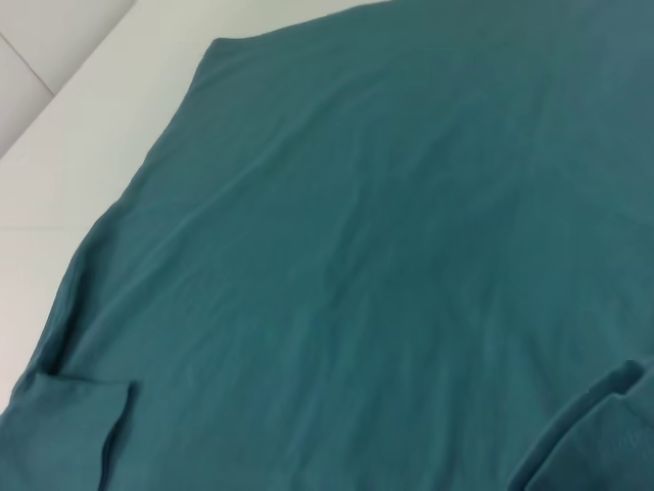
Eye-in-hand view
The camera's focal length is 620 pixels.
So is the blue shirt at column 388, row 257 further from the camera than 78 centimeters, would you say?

No

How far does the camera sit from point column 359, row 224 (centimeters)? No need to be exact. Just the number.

41

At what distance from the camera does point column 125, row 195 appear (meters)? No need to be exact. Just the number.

0.56

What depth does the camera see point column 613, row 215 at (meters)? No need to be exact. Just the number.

0.33

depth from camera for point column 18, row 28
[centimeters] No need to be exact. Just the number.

77

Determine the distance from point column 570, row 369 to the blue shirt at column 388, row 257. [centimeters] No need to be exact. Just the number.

13

